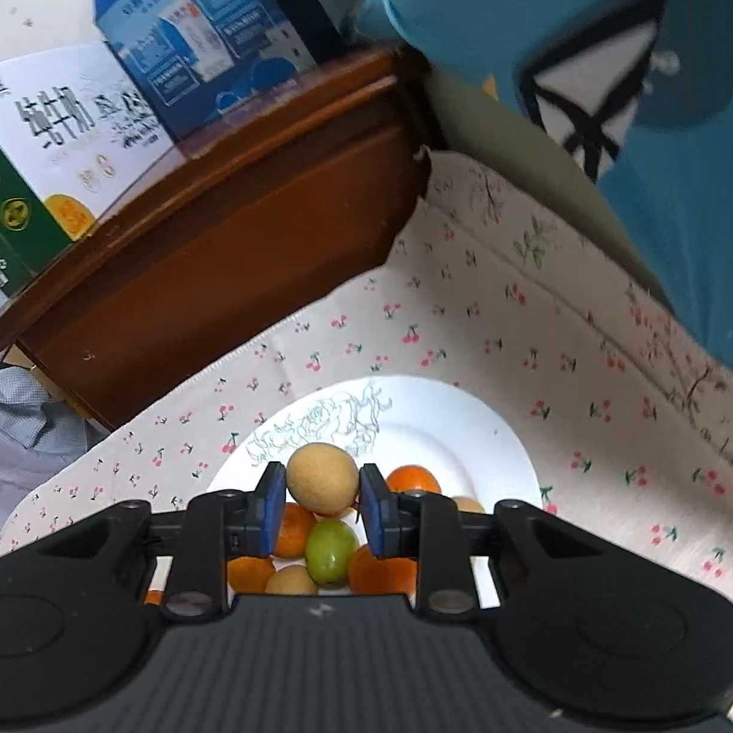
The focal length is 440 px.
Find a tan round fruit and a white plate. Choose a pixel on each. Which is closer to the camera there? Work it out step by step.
Tan round fruit: pixel (320, 472), depth: about 14.2 cm
White plate: pixel (390, 424), depth: about 26.0 cm
Comparison: 14.2 < 26.0
Closer: tan round fruit
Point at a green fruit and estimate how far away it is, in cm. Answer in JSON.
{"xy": [330, 545], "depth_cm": 20.0}
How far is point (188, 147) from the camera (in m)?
0.384
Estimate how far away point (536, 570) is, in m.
0.060
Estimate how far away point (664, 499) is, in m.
0.151
